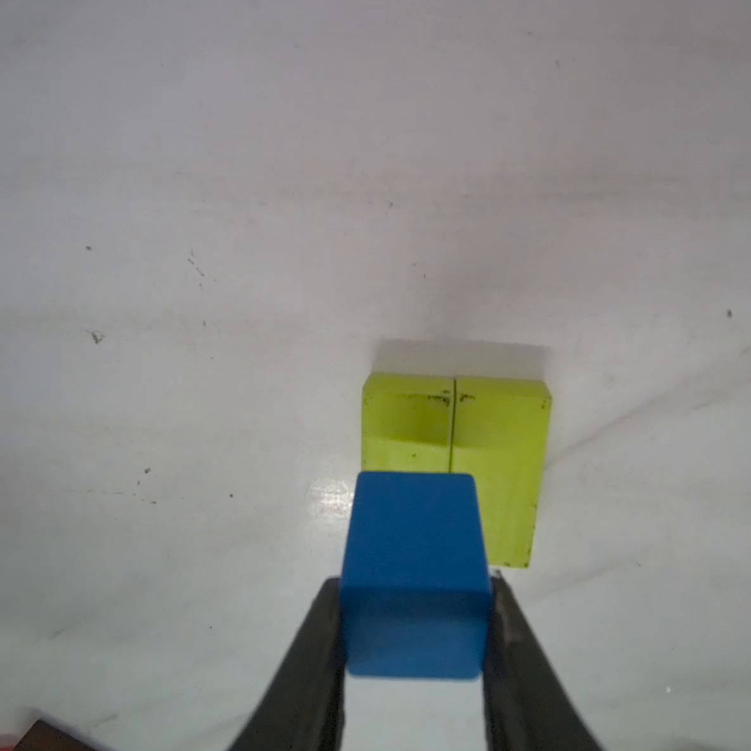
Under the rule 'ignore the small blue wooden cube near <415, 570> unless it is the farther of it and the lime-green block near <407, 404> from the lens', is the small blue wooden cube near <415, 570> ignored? yes
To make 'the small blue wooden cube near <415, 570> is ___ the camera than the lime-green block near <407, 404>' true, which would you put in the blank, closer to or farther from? closer to
